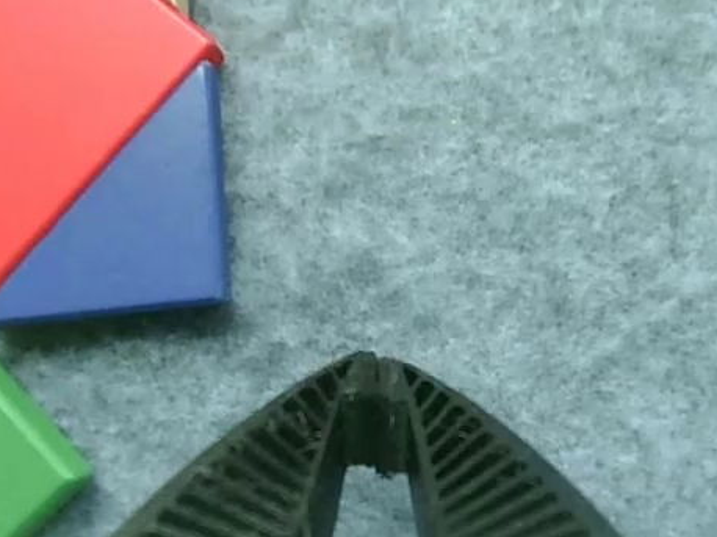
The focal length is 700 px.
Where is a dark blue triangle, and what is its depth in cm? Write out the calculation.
Location: (127, 238)
Endpoints: (87, 189), (214, 303)
Size in the image = √((214 - 87)² + (303 - 189)²) = 171 px
Physical size ≈ 3.2 cm
Depth = focal length · physical size / size in the image = 700 · 3.2 / 171 = 13.1 cm
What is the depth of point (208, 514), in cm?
8.8
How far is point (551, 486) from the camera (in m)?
0.092
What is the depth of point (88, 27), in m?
0.135
